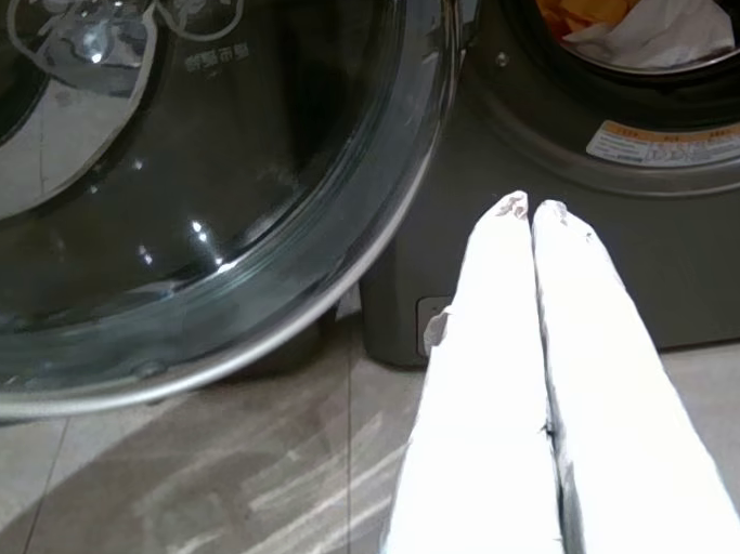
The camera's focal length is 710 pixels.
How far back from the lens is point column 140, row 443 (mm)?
888 millimeters
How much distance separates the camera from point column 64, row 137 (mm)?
644 millimeters
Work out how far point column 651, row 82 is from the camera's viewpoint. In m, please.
0.749 meters
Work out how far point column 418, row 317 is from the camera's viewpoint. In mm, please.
846 millimeters
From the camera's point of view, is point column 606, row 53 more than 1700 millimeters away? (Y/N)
N
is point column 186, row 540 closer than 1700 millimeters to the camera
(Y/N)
Y
